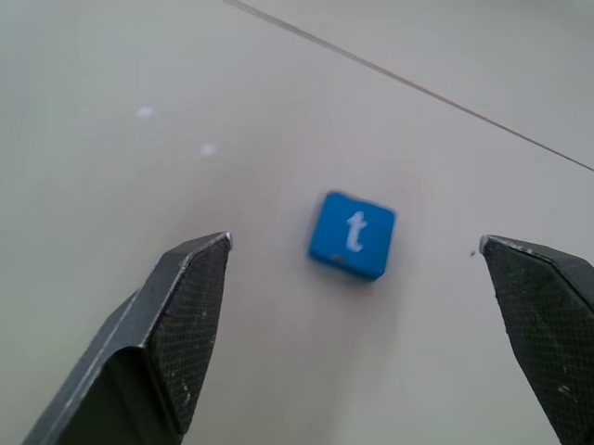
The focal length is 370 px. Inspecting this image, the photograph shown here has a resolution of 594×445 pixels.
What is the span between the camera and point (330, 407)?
0.389 feet

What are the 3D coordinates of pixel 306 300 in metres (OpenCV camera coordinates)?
(0.006, 0.030, 0.140)

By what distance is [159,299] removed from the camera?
63 millimetres

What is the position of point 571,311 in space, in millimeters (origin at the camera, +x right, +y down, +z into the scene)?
(51, 16, 66)

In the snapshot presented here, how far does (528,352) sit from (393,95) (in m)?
0.18

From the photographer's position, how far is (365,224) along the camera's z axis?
0.515ft

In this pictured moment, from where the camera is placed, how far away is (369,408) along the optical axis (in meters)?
0.12

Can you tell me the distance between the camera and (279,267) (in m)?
0.14

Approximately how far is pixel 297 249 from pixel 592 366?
0.339 ft

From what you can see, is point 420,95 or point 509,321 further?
point 420,95

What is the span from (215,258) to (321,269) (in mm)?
68

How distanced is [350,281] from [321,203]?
3.8 centimetres

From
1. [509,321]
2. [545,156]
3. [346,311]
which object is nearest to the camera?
[509,321]

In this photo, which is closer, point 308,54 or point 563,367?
point 563,367

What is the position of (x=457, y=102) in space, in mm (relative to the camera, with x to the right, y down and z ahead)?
(104, -76, 229)

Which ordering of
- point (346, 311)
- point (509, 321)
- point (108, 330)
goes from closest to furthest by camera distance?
point (108, 330) < point (509, 321) < point (346, 311)

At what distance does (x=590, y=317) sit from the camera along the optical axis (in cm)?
6.2

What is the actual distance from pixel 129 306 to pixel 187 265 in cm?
1.4

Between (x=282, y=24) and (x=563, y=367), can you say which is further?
(x=282, y=24)

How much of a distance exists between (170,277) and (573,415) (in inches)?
3.07

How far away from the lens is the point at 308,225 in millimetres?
158

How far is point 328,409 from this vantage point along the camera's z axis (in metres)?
0.12

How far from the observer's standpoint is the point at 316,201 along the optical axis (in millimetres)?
165
